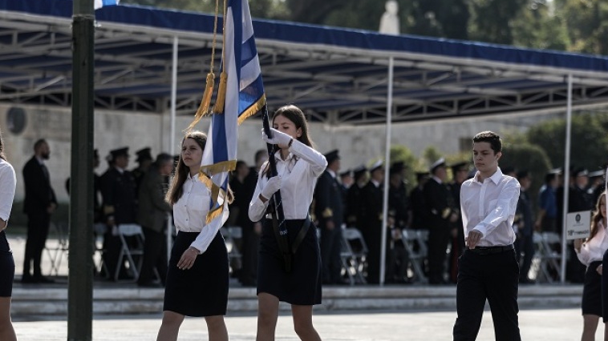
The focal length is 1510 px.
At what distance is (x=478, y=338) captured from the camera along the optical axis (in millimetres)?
16065

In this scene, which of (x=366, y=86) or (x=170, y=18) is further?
(x=366, y=86)

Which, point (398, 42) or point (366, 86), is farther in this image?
point (366, 86)

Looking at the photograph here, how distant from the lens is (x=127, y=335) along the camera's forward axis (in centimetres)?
1502

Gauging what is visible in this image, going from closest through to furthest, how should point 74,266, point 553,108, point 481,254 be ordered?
point 481,254, point 74,266, point 553,108

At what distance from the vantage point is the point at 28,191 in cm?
1924

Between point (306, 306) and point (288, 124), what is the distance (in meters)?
1.15

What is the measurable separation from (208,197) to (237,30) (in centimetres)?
124

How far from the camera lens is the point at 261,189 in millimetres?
9265

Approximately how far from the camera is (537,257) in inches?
996

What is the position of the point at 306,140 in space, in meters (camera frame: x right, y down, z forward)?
(0.01, -0.19, 9.47)

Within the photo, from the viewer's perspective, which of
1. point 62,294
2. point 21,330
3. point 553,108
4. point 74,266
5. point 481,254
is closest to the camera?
point 481,254

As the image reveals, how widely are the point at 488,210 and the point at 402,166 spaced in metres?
12.9

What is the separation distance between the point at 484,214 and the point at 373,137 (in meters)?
39.1

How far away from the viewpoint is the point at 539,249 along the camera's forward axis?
26.1m

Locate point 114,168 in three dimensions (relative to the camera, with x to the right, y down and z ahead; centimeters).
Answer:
(-263, -3, 2086)

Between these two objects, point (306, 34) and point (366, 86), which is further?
point (366, 86)

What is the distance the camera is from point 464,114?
29.2m

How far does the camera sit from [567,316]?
20.4 metres

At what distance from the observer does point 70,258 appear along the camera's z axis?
41.5ft

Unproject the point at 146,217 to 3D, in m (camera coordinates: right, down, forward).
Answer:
(-2.06, 0.61, 19.64)

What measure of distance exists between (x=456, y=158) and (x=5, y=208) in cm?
3611

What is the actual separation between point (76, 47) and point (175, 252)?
3.23m
